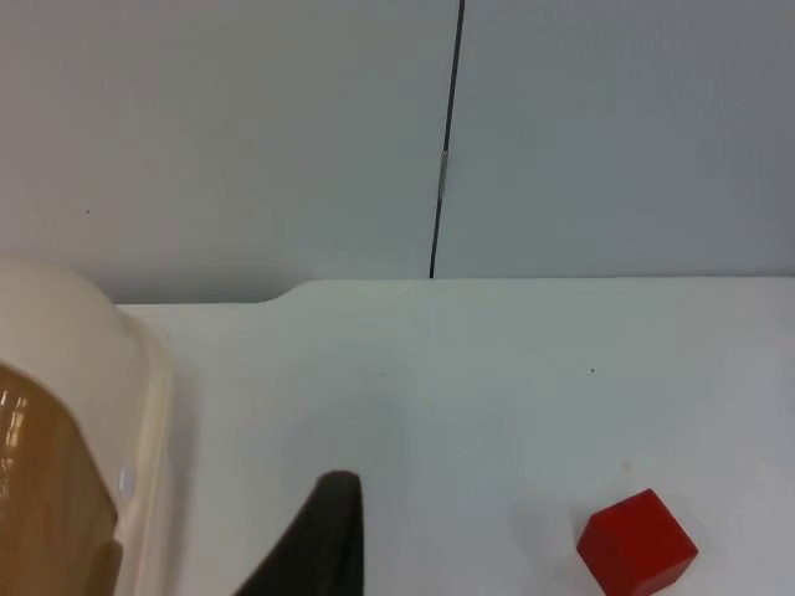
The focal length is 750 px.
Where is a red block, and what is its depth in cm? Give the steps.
Position in the image: (636, 541)
Edges: (592, 575), (676, 520)
Size in the image = sqrt((676 - 592)**2 + (575 - 520)**2) = 100 px
Real size ~ 6.7 cm
Distance from the camera = focal length * real size / size in the image = 750 * 6.7 / 100 = 50.2 cm
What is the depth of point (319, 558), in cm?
8.7
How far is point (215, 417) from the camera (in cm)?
58.5
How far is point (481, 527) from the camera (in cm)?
53.2
